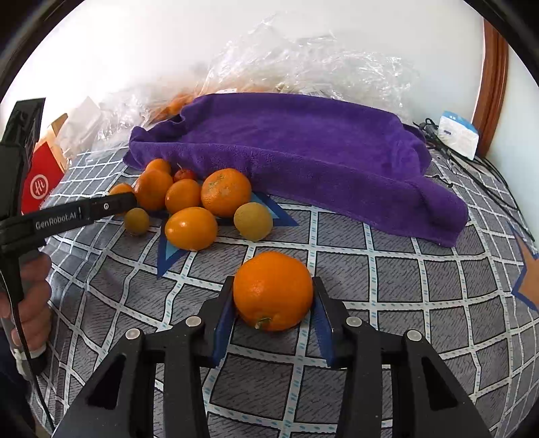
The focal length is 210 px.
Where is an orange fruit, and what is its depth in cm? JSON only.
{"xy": [272, 292], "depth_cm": 8.9}
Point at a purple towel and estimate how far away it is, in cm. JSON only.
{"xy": [347, 158], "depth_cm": 20.6}
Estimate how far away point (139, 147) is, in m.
0.20
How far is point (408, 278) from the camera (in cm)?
11.9
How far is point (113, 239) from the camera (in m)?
0.15
